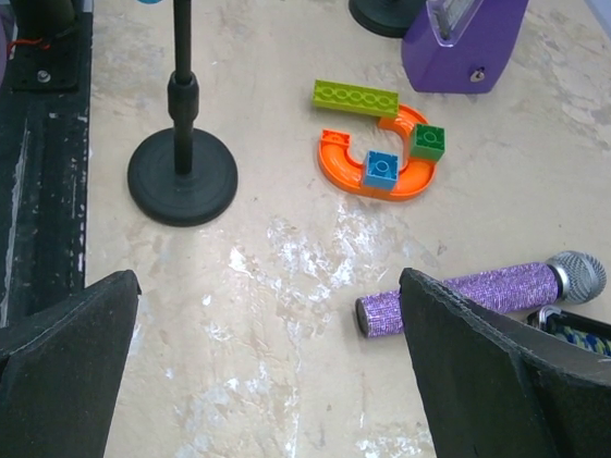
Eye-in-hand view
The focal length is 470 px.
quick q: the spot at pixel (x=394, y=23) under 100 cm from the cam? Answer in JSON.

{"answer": true}

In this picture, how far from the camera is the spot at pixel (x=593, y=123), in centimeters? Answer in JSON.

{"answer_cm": 60.9}

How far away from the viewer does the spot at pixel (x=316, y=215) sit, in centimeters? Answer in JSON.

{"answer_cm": 48.4}

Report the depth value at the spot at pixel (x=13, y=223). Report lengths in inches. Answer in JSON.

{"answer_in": 16.6}

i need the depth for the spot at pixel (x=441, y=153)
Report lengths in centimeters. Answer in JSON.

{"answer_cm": 50.1}

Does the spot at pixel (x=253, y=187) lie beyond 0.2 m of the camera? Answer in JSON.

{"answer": true}

